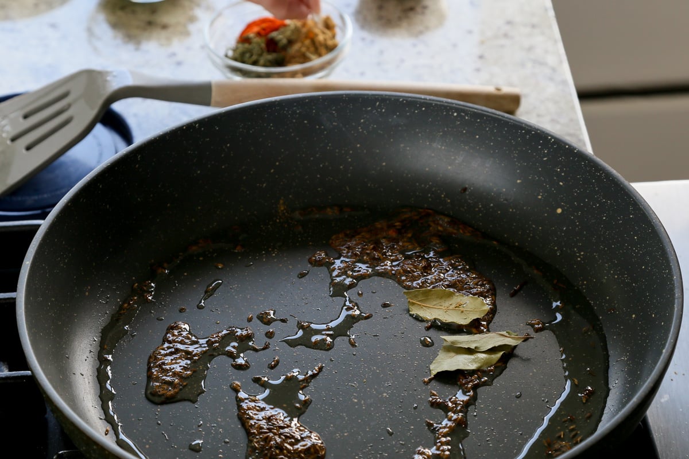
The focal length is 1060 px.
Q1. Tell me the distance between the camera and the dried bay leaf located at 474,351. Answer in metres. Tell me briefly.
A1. Depth: 0.493 m.

